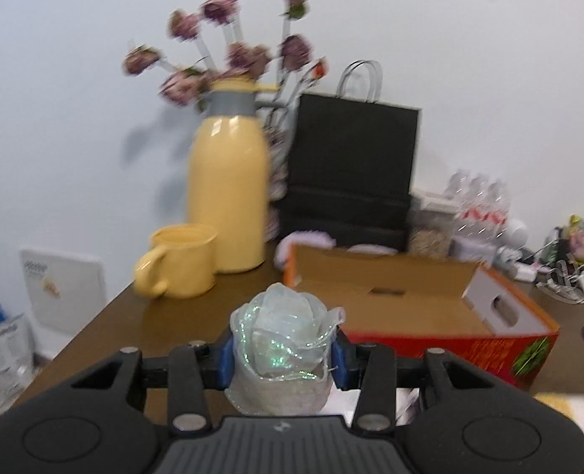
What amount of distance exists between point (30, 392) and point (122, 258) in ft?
2.210

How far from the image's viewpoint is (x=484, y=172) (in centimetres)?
68.3

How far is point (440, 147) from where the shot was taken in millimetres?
679

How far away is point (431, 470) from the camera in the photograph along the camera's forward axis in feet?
0.131

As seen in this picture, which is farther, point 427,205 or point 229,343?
point 427,205

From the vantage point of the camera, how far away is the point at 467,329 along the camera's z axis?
0.382m

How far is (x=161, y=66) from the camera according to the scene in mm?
661

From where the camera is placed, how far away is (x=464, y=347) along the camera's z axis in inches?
9.83

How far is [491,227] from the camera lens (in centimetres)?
67.2

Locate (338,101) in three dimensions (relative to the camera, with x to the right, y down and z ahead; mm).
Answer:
(93, -271, 578)

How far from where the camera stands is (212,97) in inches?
17.92

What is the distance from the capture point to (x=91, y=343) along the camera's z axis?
28.0 centimetres

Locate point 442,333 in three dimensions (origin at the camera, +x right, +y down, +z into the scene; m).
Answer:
(0.205, 0.127, 0.375)

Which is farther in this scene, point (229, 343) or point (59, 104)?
point (59, 104)

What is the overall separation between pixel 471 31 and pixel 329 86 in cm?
43.0

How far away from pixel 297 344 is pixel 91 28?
102.0cm

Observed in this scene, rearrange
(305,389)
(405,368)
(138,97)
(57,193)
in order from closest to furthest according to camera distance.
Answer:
1. (405,368)
2. (305,389)
3. (138,97)
4. (57,193)

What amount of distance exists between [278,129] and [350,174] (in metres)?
0.168

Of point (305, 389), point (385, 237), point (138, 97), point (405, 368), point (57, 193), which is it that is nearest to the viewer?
point (405, 368)

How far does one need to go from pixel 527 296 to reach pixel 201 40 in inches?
37.28

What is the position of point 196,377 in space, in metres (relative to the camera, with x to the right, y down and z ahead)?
(-0.026, 0.038, 0.076)

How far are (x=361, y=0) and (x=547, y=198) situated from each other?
0.734 metres

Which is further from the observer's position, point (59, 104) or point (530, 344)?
point (59, 104)
